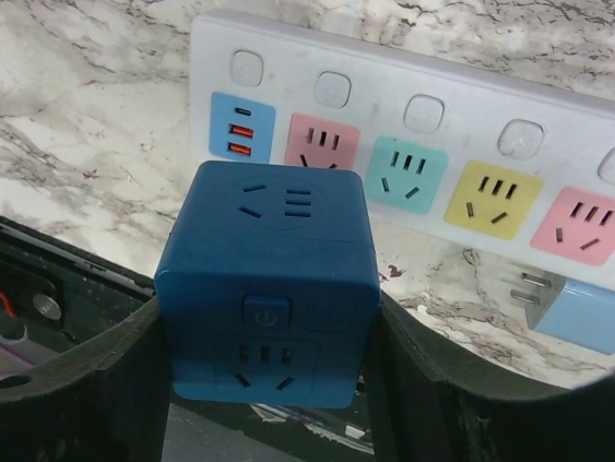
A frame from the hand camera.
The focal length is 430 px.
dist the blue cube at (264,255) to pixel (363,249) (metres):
0.027
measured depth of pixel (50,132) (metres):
0.291
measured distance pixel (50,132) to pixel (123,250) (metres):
0.099
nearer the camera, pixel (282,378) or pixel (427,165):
pixel (282,378)
